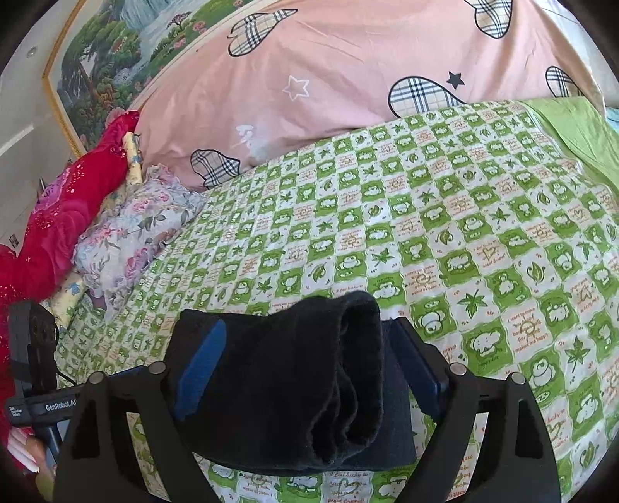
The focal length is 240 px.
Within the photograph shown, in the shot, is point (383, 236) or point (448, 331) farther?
point (383, 236)

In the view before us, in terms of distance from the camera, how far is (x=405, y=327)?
99 millimetres

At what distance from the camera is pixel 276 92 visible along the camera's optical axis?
1.420 ft

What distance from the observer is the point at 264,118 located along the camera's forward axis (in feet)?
1.560

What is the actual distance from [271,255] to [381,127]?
339 millimetres

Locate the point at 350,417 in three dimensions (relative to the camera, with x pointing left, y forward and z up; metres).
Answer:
(-0.022, 0.101, -0.084)

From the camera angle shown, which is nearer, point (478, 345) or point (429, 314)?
point (478, 345)

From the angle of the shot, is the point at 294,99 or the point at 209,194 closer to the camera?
the point at 294,99

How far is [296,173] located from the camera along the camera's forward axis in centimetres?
46.6

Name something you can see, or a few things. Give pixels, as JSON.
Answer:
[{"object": "framed landscape painting", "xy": [115, 58]}, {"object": "red blanket", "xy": [65, 216]}]

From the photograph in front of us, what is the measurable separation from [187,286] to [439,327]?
1.338 feet

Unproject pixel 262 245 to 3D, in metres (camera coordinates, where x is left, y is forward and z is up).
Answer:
(0.074, 0.390, 0.015)

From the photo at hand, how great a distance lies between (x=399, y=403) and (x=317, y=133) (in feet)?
1.687

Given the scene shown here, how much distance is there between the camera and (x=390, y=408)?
0.129 metres

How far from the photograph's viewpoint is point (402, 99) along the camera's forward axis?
16.02 inches

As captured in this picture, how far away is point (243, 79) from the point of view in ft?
1.365

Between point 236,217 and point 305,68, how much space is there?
358mm

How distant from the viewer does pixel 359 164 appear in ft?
1.340
